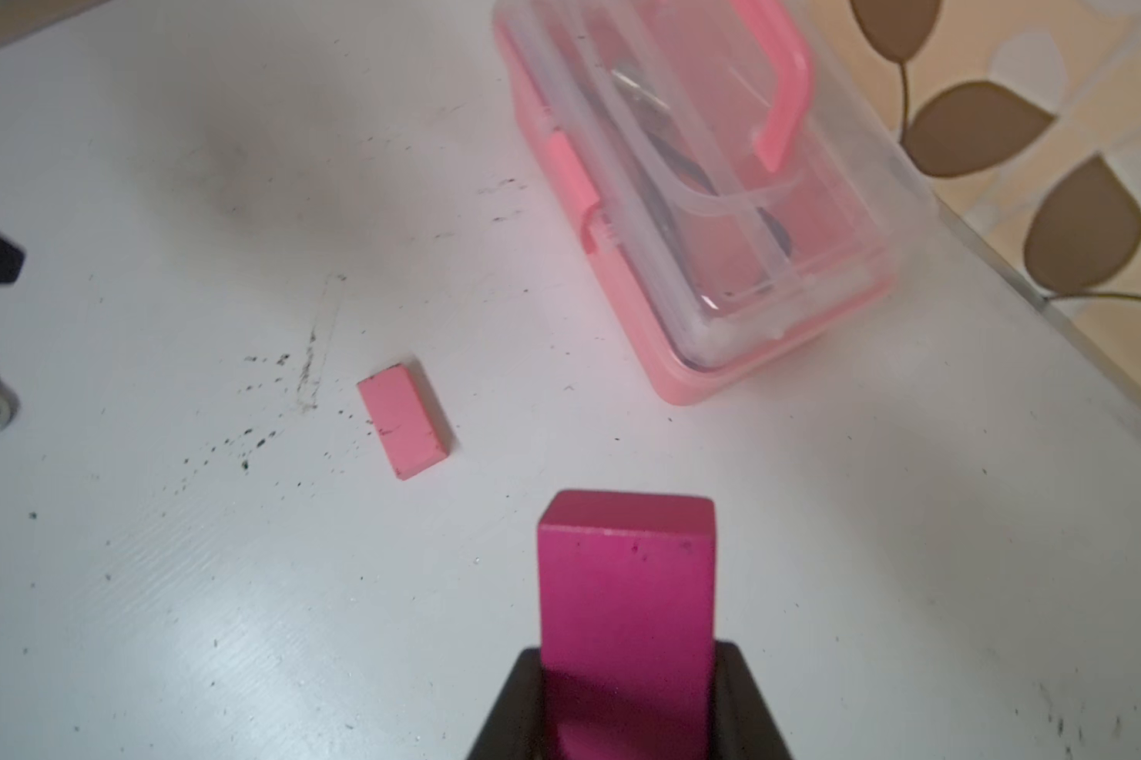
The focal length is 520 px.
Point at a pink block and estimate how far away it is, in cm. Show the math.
Position in the image: (623, 547)
Edges: (545, 674), (711, 674)
Size in the image = 711 − 545 = 166 px
True size ≈ 2.7 cm
Distance = focal length × true size / size in the image = 520 × 2.7 / 166 = 8.5 cm
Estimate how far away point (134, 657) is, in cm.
27.1
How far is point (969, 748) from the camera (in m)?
0.30
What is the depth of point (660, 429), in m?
0.34
